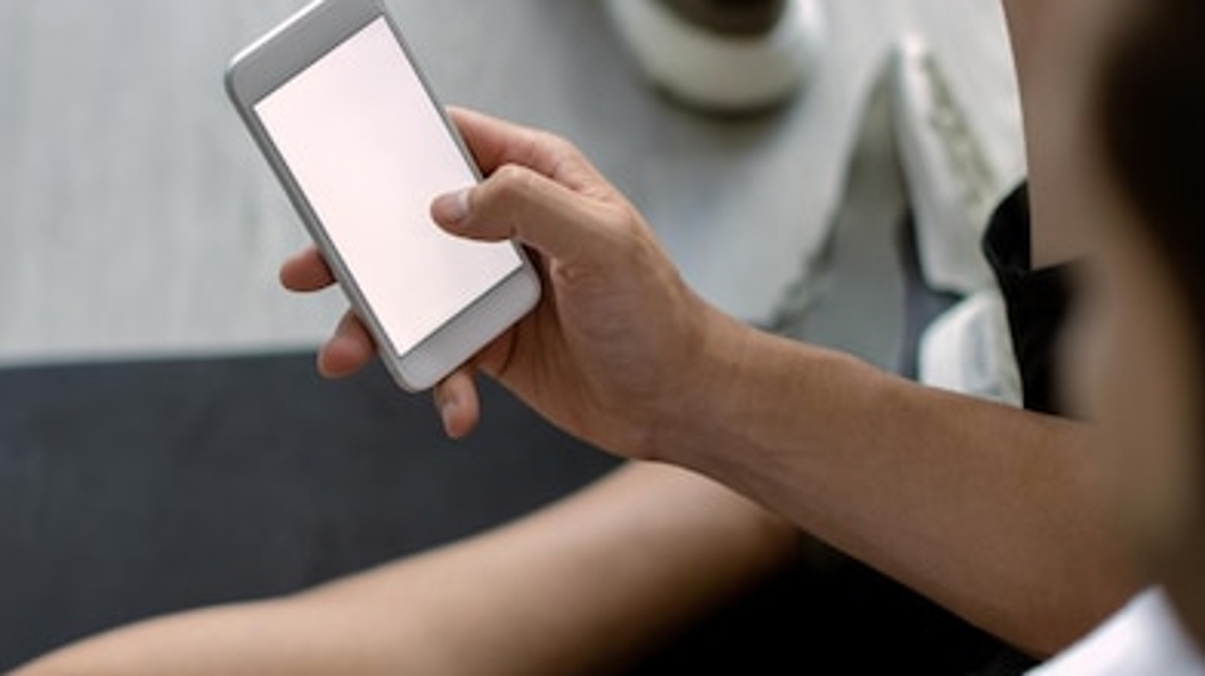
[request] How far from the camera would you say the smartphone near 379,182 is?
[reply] 111.5 centimetres
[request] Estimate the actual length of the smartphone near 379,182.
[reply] 13.5 centimetres
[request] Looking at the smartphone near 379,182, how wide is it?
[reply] 6.1 centimetres
